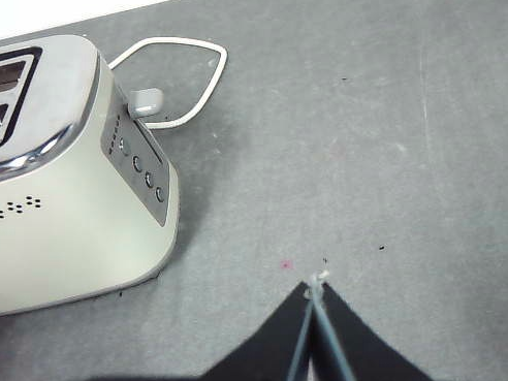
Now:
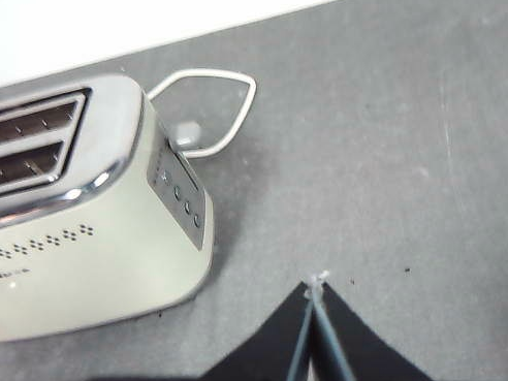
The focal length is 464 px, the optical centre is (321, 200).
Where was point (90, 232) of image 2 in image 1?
[37, 205]
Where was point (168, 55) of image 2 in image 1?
[134, 21]
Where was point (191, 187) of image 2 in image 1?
[153, 159]
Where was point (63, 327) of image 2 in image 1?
[14, 307]
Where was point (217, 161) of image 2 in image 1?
[184, 133]
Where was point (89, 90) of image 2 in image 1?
[38, 49]
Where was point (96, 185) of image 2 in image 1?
[42, 152]
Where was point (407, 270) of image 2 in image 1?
[381, 248]
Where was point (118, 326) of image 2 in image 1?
[75, 306]
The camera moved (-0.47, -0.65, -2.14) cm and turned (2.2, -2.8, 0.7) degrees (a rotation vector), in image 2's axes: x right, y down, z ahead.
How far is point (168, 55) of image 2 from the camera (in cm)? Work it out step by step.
Match in image 1: (134, 21)
Lens distortion: small
Corrected for the turn = (134, 21) rotated by (-2.2, 2.8, -0.7) degrees = (160, 46)
Disparity in y = 46 - 55 = -9 px, too small to triangulate
Depth by eye ≈ 76.4 cm
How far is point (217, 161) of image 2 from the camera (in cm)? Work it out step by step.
Match in image 1: (184, 133)
Lens distortion: small
Corrected for the turn = (184, 133) rotated by (-2.2, 2.8, -0.7) degrees = (208, 153)
Disparity in x = 208 - 217 = -9 px, too small to triangulate
Depth by eye ≈ 58.4 cm
